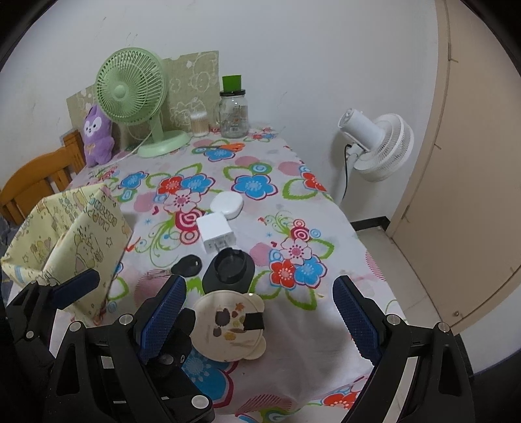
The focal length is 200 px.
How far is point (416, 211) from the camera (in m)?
0.92
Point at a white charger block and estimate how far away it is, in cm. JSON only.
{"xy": [218, 235], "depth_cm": 23.5}
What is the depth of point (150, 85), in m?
0.32
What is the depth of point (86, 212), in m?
0.17
